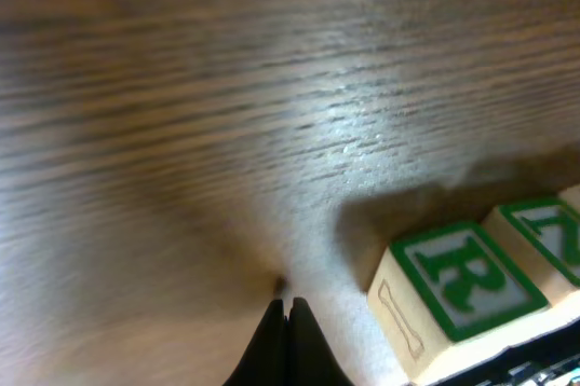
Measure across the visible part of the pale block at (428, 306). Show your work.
True size ≈ 3.9 cm
Edge pixels: (382, 328), (514, 266)
Size in pixels = √((514 - 382)² + (328 - 266)²) = 146 px
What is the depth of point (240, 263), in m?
0.078
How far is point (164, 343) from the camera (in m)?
0.091
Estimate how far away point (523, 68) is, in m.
0.066
